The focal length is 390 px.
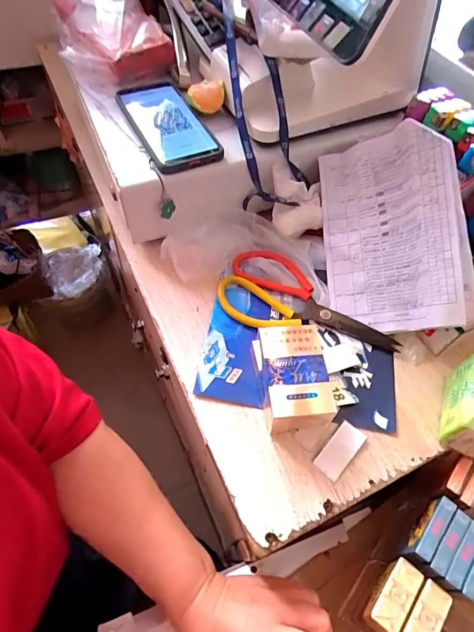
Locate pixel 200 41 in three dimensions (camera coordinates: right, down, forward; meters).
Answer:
(-0.045, -0.343, 0.485)

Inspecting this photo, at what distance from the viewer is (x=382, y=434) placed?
1.197 ft

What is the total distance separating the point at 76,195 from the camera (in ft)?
3.540

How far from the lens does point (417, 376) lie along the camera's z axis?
1.309 ft

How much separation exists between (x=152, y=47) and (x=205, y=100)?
106 millimetres

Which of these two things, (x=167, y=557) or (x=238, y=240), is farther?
(x=238, y=240)

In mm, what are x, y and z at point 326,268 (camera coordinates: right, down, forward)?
(103, -55, 450)

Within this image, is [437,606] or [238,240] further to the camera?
[238,240]

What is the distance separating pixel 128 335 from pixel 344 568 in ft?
3.148

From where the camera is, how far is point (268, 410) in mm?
369

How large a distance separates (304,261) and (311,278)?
2.3cm

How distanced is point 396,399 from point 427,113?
318 mm

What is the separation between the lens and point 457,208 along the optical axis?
36.8 centimetres

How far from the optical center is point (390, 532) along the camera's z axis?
0.405 meters

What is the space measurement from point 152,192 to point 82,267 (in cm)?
85.6

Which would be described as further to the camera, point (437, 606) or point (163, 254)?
point (163, 254)

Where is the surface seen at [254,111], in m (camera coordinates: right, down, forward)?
(0.020, -0.224, 0.425)

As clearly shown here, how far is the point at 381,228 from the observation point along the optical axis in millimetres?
421

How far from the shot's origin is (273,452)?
0.352 metres

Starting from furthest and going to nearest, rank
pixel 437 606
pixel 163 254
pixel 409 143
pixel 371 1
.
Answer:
pixel 371 1 > pixel 163 254 > pixel 409 143 > pixel 437 606

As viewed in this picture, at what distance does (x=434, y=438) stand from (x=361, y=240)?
0.216 m

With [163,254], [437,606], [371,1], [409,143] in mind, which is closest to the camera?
[437,606]

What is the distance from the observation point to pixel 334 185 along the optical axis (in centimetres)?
45.4
